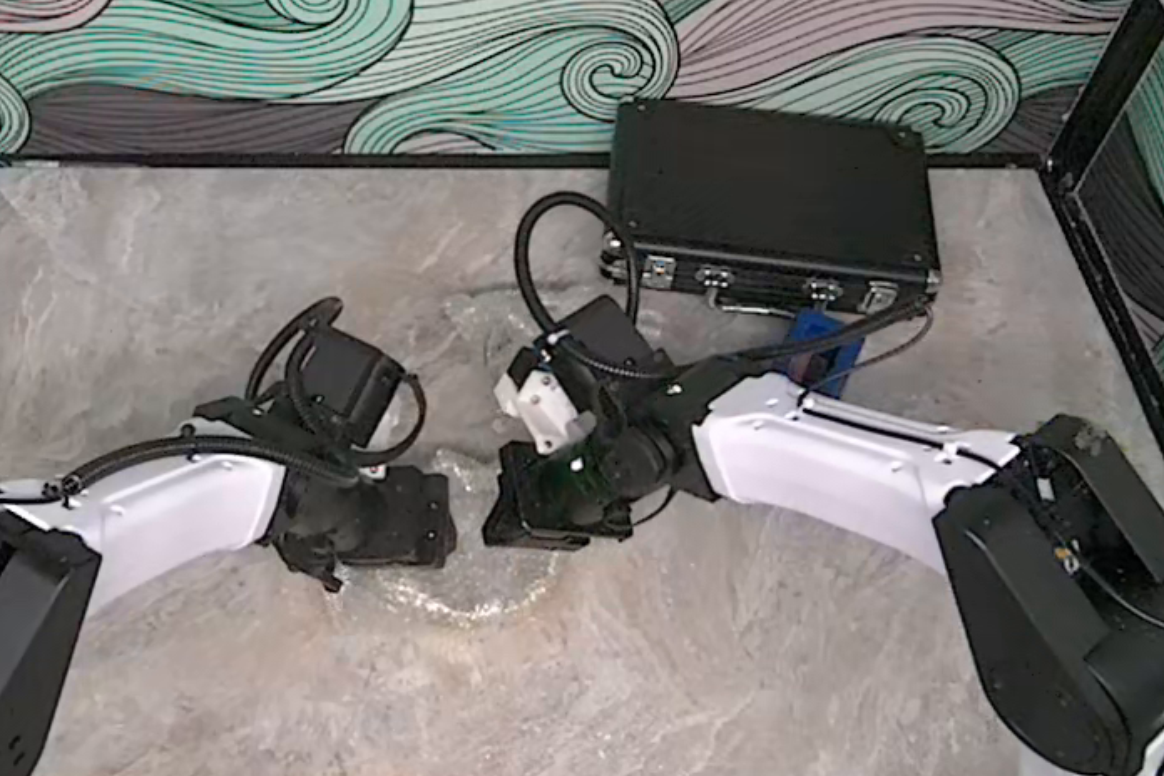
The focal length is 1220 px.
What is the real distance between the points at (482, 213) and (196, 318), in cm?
29.5
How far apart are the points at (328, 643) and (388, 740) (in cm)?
8.5
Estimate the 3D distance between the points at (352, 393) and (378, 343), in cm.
32.8
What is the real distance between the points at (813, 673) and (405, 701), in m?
0.303
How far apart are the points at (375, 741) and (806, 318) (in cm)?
51.8
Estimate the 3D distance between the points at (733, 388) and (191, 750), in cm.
47.2
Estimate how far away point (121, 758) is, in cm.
85.9
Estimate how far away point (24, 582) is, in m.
0.480
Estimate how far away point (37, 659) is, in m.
0.478
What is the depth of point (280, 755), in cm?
86.2
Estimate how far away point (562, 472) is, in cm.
82.4
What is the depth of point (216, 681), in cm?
89.8
